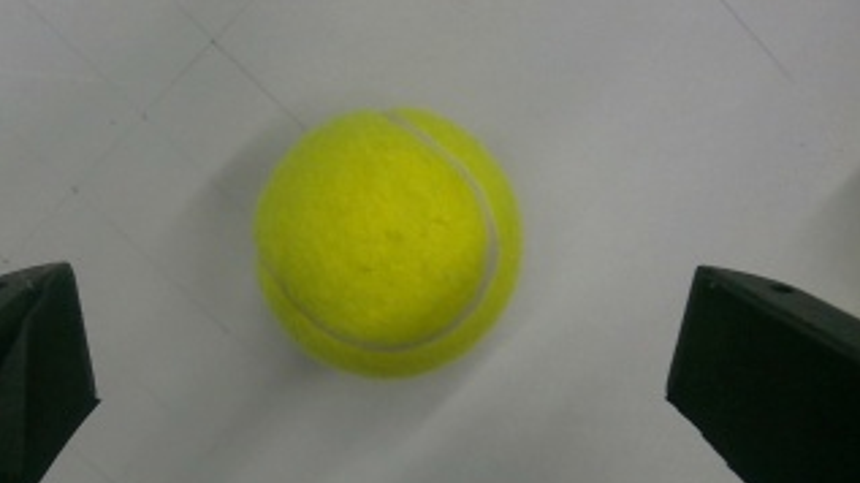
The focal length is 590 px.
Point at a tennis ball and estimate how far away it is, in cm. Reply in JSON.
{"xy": [389, 240], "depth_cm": 11.9}
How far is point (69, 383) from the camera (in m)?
0.083
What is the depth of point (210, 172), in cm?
17.7
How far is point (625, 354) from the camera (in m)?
0.191
